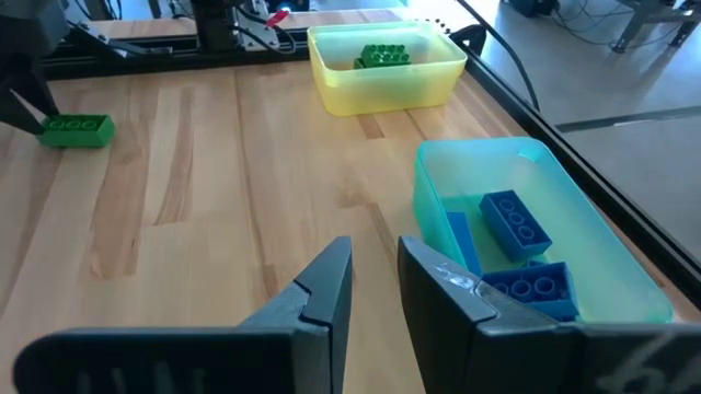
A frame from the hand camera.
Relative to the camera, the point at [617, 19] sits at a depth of 293 centimeters.
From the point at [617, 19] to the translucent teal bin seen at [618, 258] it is 367 centimeters.
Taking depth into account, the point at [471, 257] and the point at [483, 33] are 46 centimeters apart.
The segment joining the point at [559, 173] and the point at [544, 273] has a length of 10 centimeters.
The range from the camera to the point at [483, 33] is 59 centimeters.
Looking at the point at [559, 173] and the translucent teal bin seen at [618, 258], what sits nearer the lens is the translucent teal bin seen at [618, 258].
